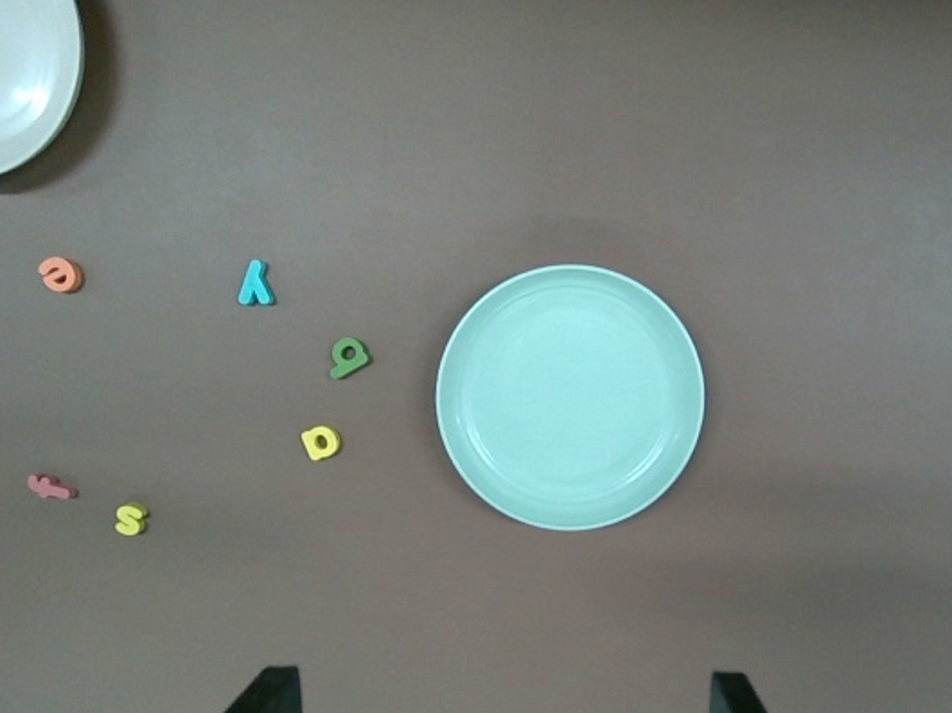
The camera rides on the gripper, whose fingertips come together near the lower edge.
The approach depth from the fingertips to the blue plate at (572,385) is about 379 millimetres.
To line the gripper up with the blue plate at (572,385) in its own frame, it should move 25 millimetres right and 54 millimetres up.
